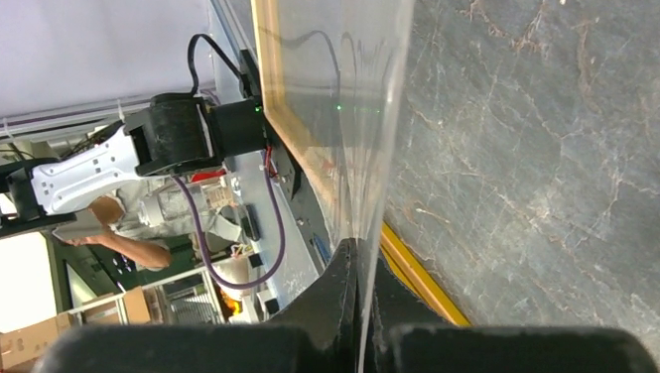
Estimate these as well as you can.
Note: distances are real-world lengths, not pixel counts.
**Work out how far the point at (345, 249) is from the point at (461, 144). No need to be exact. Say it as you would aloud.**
four inches

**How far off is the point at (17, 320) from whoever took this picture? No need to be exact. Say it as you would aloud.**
one hundred fifty-six inches

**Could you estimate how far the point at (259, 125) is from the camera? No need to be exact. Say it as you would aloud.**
twenty inches

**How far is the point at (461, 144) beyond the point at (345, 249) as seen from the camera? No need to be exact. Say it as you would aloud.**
three inches

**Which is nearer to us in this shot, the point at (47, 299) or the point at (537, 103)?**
the point at (537, 103)

